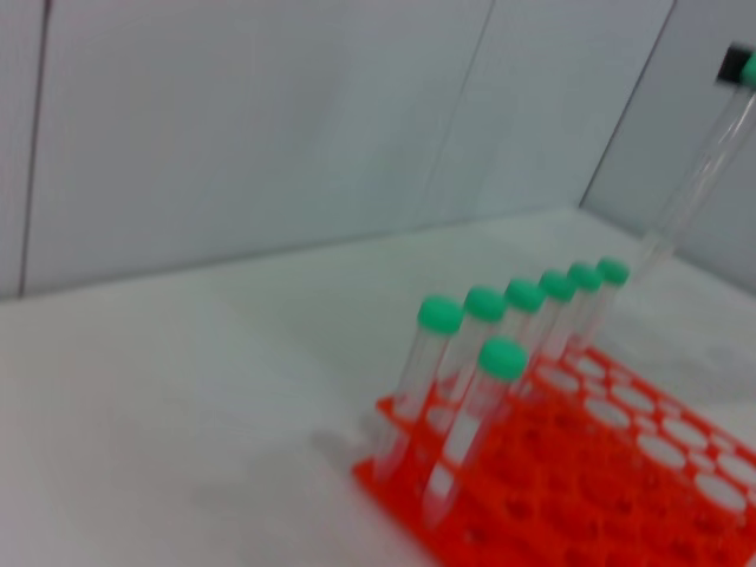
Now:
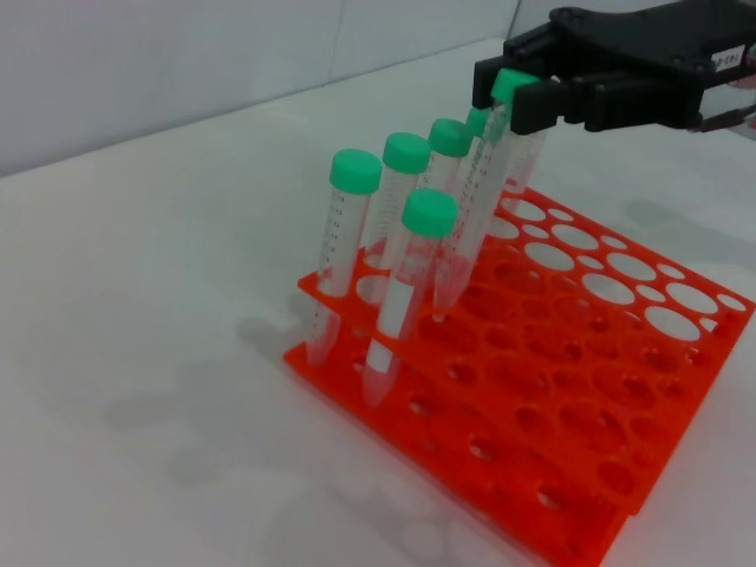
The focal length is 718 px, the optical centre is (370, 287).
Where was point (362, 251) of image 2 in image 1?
[435, 382]
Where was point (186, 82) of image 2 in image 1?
[294, 217]
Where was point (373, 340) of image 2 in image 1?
[437, 465]
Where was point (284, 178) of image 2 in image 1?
[367, 309]
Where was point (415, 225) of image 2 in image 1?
[488, 366]
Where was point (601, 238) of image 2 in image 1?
[658, 401]
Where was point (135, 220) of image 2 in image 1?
[237, 330]
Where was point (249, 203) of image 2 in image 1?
[335, 327]
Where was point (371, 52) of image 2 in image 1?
[455, 206]
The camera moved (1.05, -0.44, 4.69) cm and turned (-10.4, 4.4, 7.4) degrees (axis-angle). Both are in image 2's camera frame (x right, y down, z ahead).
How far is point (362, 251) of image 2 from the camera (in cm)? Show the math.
In image 1: (435, 382)
Lens distortion: small
Corrected for the turn = (435, 382) rotated by (10.4, -4.4, -7.4) degrees = (383, 246)
Disparity in x = 383 - 362 = 21 px
Pixels from centre = 383 - 370 = 13 px
Depth = (focal length * move right - pixels from centre * move ahead) / disparity = (718 * 1.05 - 13 * 4.69) / 21 = (753.9 - 60.97) / 21 = 692.93 / 21 = 33.0 cm
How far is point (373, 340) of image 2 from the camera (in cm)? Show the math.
In image 1: (437, 465)
Lens distortion: small
Corrected for the turn = (437, 465) rotated by (10.4, -4.4, -7.4) degrees = (394, 325)
Disparity in x = 394 - 373 = 21 px
Pixels from centre = 394 - 370 = 24 px
Depth = (focal length * move right - pixels from centre * move ahead) / disparity = (718 * 1.05 - 24 * 4.69) / 21 = (753.9 - 112.56) / 21 = 641.34 / 21 = 30.5 cm
